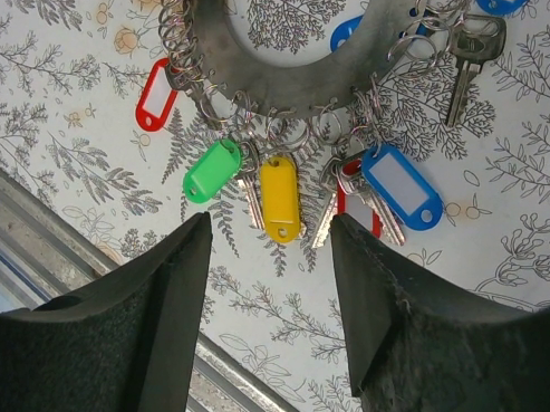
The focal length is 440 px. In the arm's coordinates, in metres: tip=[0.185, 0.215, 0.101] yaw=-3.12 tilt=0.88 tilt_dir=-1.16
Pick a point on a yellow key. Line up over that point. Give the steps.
Yellow key: at (278, 172)
Spot straight below the gripper: (344, 189)
Error right in the picture ≈ -0.037 m
Error up in the picture ≈ 0.008 m
Picture right, in the arm's axes = (cos(yaw), sin(yaw)) = (cos(-3.12), sin(-3.12)) = (-1.000, -0.022)
Picture up, in the arm's axes = (-sin(yaw), cos(yaw)) = (0.022, -1.000)
Move = error right × picture right + error up × picture up = -0.037 × (-1.000, -0.022) + 0.008 × (0.022, -1.000) = (0.037, -0.007) m
New position = tip + move = (0.185, 0.215) + (0.037, -0.007) = (0.222, 0.208) m
Distance to move = √(0.037² + (-0.007)²) = 0.038 m
Lined up already (within 0.02 m)? 0.038 ≥ 0.02, so no
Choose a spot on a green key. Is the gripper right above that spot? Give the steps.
Green key: at (221, 162)
Spot straight below the gripper: (344, 189)
Error right in the picture ≈ -0.074 m
Error up in the picture ≈ 0.012 m
Picture right, in the arm's axes = (cos(yaw), sin(yaw)) = (cos(-3.12), sin(-3.12)) = (-1.000, -0.022)
Picture up, in the arm's axes = (-sin(yaw), cos(yaw)) = (0.022, -1.000)
Move = error right × picture right + error up × picture up = -0.074 × (-1.000, -0.022) + 0.012 × (0.022, -1.000) = (0.074, -0.010) m
New position = tip + move = (0.185, 0.215) + (0.074, -0.010) = (0.259, 0.205) m
Distance to move = √(0.074² + (-0.010)²) = 0.075 m
Lined up (within 0.02 m)? 0.075 ≥ 0.02, so no
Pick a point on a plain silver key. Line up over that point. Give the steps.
Plain silver key: at (474, 49)
Spot straight below the gripper: (344, 189)
Error right in the picture ≈ 0.060 m
Error up in the picture ≈ 0.068 m
Picture right, in the arm's axes = (cos(yaw), sin(yaw)) = (cos(-3.12), sin(-3.12)) = (-1.000, -0.022)
Picture up, in the arm's axes = (-sin(yaw), cos(yaw)) = (0.022, -1.000)
Move = error right × picture right + error up × picture up = 0.060 × (-1.000, -0.022) + 0.068 × (0.022, -1.000) = (-0.059, -0.069) m
New position = tip + move = (0.185, 0.215) + (-0.059, -0.069) = (0.126, 0.146) m
Distance to move = √((-0.059)² + (-0.069)²) = 0.091 m
Lined up already (within 0.02 m)? 0.091 ≥ 0.02, so no
